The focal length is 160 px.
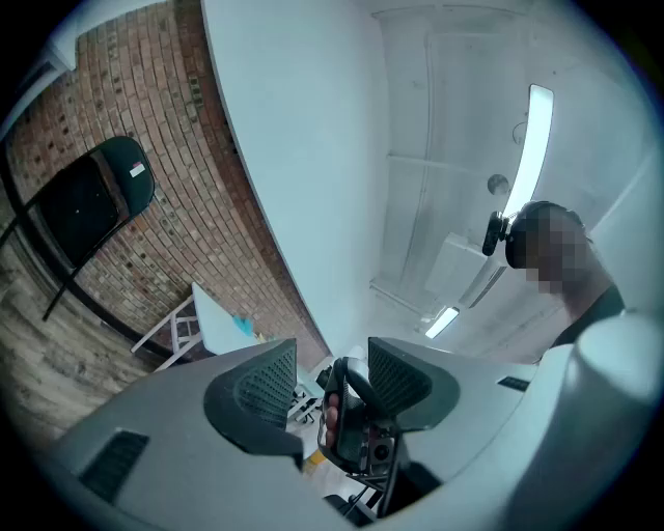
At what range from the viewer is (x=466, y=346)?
7.491 ft

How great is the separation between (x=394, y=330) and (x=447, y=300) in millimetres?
2063

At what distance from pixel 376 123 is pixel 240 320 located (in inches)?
89.86

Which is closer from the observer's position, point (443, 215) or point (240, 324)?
point (240, 324)

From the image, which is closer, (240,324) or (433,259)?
(240,324)

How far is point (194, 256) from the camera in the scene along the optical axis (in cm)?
83.6

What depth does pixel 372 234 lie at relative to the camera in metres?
2.17

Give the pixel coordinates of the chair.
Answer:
[88,202]

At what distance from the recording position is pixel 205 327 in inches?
25.66

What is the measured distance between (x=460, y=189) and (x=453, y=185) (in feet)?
0.27

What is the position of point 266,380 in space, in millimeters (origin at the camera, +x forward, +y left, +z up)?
(74, 36, -68)

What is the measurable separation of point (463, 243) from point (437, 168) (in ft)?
2.80

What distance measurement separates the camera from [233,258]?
41.60 inches

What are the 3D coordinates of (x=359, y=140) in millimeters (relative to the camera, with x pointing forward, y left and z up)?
(1211, -275, 1109)

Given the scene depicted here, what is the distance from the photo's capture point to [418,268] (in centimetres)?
232.6

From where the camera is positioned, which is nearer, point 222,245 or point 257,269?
point 222,245

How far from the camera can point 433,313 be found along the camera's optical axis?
233.0 cm

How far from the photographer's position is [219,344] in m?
0.65
